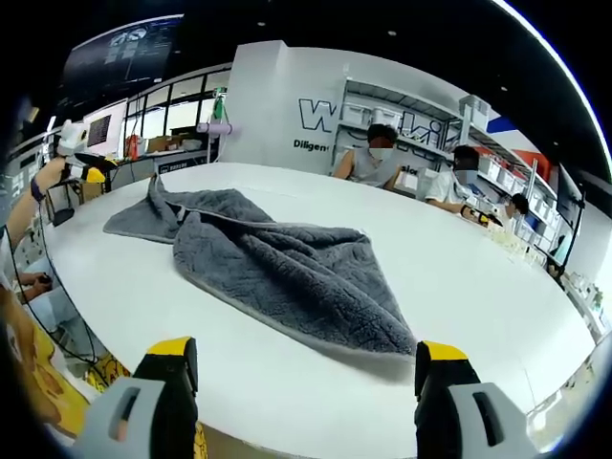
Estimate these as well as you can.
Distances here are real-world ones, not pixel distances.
How far is the spot at pixel column 268, row 221 away from the spot at pixel column 386, row 379? Roughly is fine.

~0.27 meters

I want the depth gap: how far behind the spot at pixel column 365, row 382 is the spot at pixel column 160, row 290? Roughly is fine.

~0.05 meters

If I'm looking through this camera, how far away is the spot at pixel column 407, row 244? Roughly is fine.

~0.43 meters

Depth check: is the spot at pixel column 268, row 221 in front of the spot at pixel column 244, row 377 from the camera's point of view?

no

distance from camera to the spot at pixel column 139, row 261? Roughly is fine.

~0.23 meters

Give me the range from the camera to the spot at pixel column 386, row 379. Roughly is fine.

~0.15 meters

